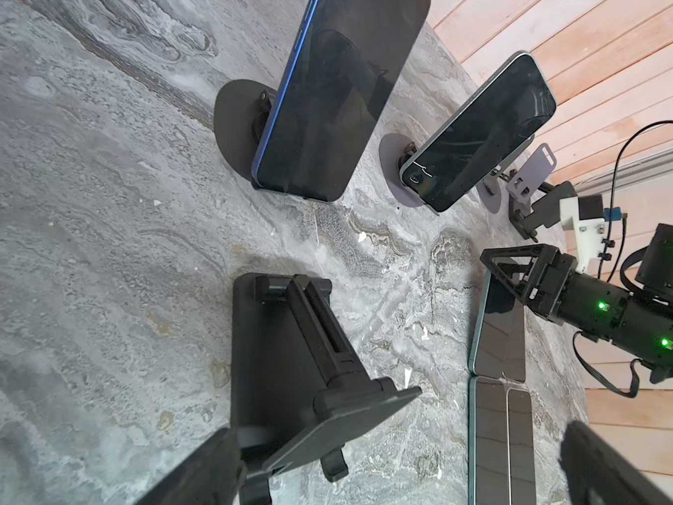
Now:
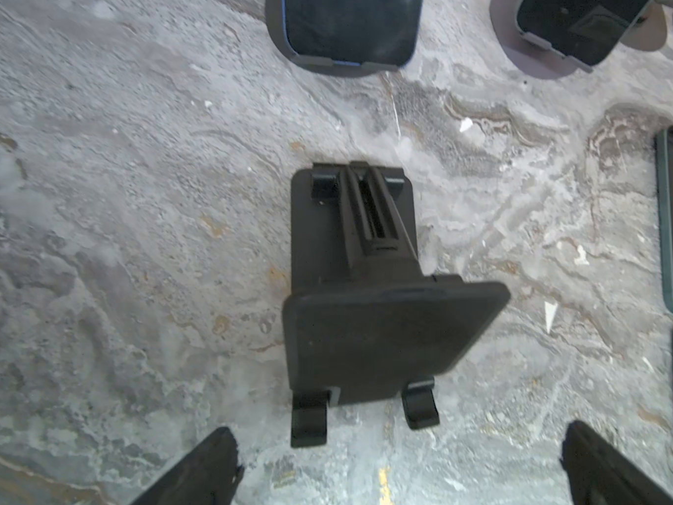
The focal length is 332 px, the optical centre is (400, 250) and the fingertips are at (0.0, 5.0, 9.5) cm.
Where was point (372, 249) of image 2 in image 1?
[338, 362]
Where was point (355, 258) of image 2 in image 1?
[328, 371]
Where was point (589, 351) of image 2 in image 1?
[427, 400]
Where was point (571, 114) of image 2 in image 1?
[422, 233]
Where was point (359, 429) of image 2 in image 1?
[283, 491]
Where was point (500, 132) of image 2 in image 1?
[383, 243]
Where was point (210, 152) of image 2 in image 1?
[158, 251]
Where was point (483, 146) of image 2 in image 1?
[372, 254]
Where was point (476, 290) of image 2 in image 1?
[408, 393]
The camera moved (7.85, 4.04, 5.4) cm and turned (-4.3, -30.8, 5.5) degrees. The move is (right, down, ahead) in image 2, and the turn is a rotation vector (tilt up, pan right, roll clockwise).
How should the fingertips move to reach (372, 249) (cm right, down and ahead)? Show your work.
In image 1: (338, 362)
Lens distortion: small
Corrected for the turn = (338, 362) rotated by (4.3, 30.8, -5.5) degrees = (532, 336)
Parallax in x = 532 - 372 = 160 px
Pixels from centre = 532 - 400 = 132 px
Depth = (focal length * move right - pixels from centre * move ahead) / parallax = (332 * 7.85 - 132 * 5.4) / 160 = (2606.2 - 712.8) / 160 = 1893.4 / 160 = 11.8 cm
Right of the camera = (x - centre x) * depth / focal length = (372 - 400) * 11.8 / 332 = -1.0 cm
Down from the camera = (y - centre y) * depth / focal length = (249 - 250) * 11.8 / 332 = 0.0 cm
Offset = (right, down, depth) - fingertips = (-1.0, 0.0, 11.8) - (0.0, 5.0, 9.5) = (-1.0, -5.0, 2.3) cm
Between the fingers? no
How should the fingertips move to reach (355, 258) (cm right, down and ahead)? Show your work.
In image 1: (328, 371)
Lens distortion: small
Corrected for the turn = (328, 371) rotated by (4.3, 30.8, -5.5) degrees = (522, 345)
Parallax in x = 522 - 355 = 167 px
Pixels from centre = 522 - 400 = 122 px
Depth = (focal length * move right - pixels from centre * move ahead) / parallax = (332 * 7.85 - 122 * 5.4) / 167 = (2606.2 - 658.8) / 167 = 1947.4 / 167 = 11.7 cm
Right of the camera = (x - centre x) * depth / focal length = (355 - 400) * 11.7 / 332 = -1.6 cm
Down from the camera = (y - centre y) * depth / focal length = (258 - 250) * 11.7 / 332 = 0.3 cm
Offset = (right, down, depth) - fingertips = (-1.6, 0.3, 11.7) - (0.0, 5.0, 9.5) = (-1.6, -4.7, 2.2) cm
Between the fingers? no
